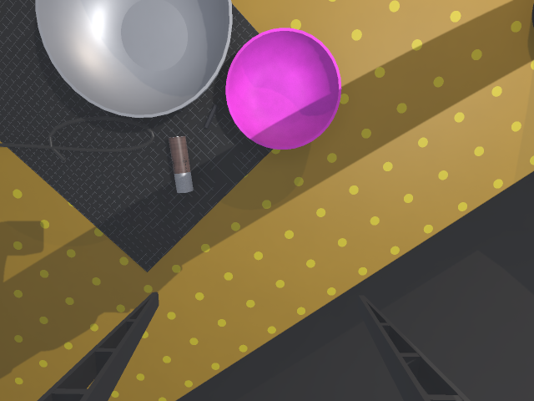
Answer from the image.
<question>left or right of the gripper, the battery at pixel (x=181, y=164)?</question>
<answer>left</answer>
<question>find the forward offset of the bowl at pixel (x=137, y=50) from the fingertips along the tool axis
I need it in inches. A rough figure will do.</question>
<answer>10 in</answer>
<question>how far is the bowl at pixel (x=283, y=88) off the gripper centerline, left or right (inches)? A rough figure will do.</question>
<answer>right by 1 in</answer>
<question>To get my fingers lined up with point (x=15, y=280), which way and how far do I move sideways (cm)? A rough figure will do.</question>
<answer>left by 35 cm</answer>
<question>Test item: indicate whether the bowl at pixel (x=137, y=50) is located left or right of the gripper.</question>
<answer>left</answer>
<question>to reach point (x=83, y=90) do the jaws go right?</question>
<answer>no</answer>
